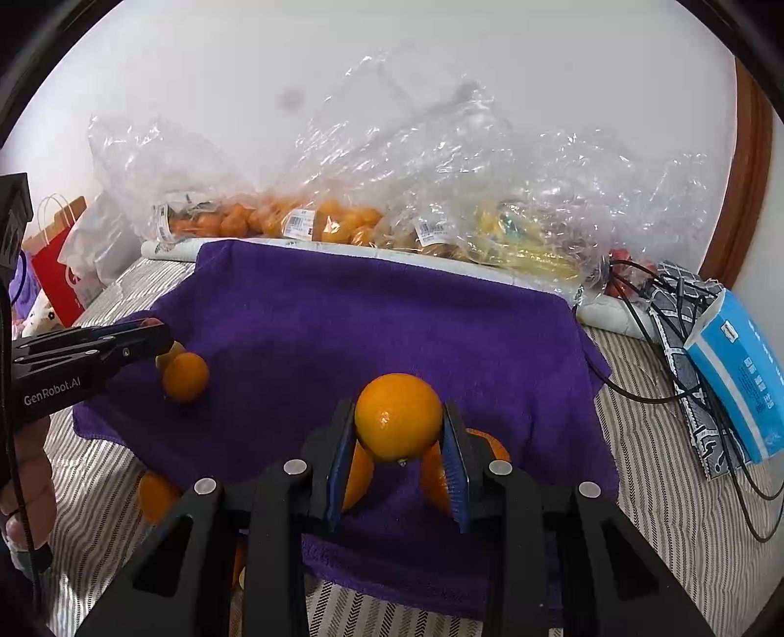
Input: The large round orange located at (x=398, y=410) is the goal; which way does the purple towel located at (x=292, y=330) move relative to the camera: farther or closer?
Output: Closer
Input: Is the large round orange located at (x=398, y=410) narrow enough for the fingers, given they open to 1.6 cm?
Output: No
